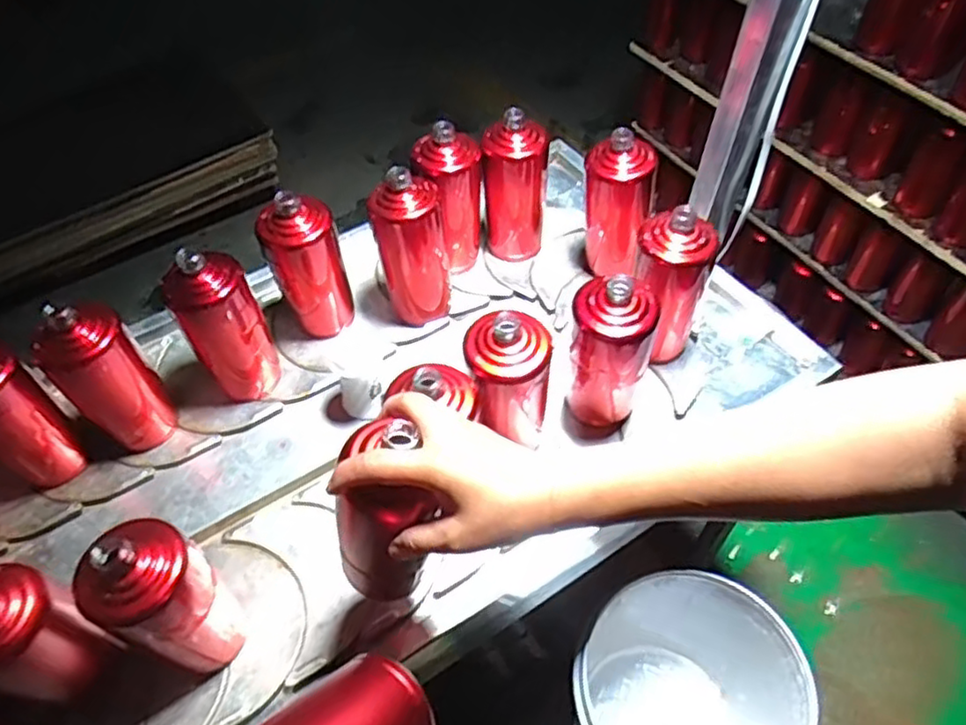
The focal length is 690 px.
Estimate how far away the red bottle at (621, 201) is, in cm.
85.9
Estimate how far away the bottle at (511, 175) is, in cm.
87.8
